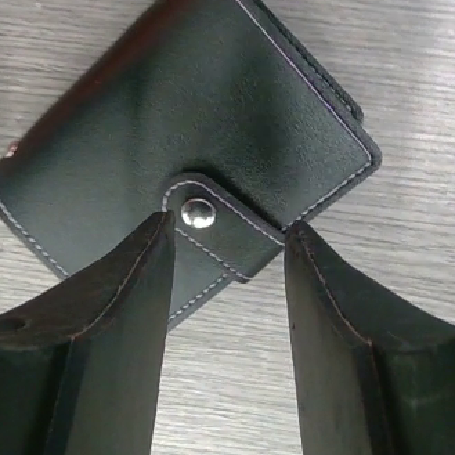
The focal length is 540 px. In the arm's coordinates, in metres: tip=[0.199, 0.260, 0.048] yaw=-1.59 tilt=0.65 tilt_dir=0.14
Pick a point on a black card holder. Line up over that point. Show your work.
Black card holder: at (209, 119)
Going straight down, the gripper lands at: (233, 216)
Gap right in the image ~ -0.008 m
Gap up in the image ~ 0.029 m
Image right, in the arm's axes = (cos(yaw), sin(yaw)) = (cos(-1.59), sin(-1.59)) = (-0.019, -1.000)
Image up, in the arm's axes = (-sin(yaw), cos(yaw)) = (1.000, -0.019)
Move = gap right * image right + gap up * image up = -0.008 * (-0.019, -1.000) + 0.029 * (1.000, -0.019) = (0.029, 0.007) m
New position = tip + move = (0.199, 0.260) + (0.029, 0.007) = (0.228, 0.267) m
Length of the move = sqrt(0.029**2 + 0.007**2) = 0.030 m
Lined up before the move (within 0.02 m)? 0.030 >= 0.02, so no
